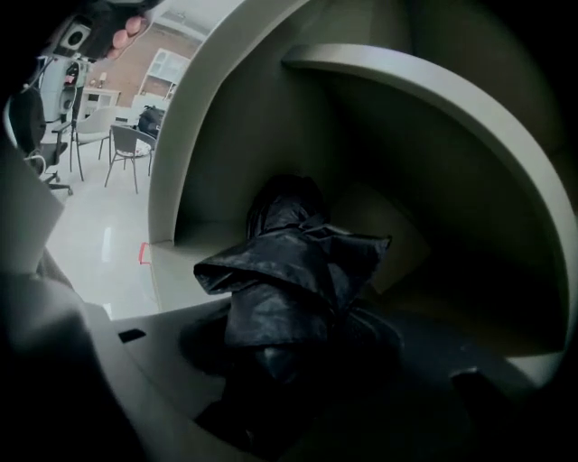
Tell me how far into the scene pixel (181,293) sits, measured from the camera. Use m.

approximately 0.091 m

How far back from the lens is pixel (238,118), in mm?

approximately 97 mm

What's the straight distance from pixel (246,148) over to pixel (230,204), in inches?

approximately 2.8 in

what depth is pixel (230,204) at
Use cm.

approximately 16.2 cm

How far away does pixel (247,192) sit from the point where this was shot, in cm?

approximately 16.5 cm

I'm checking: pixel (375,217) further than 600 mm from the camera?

nope

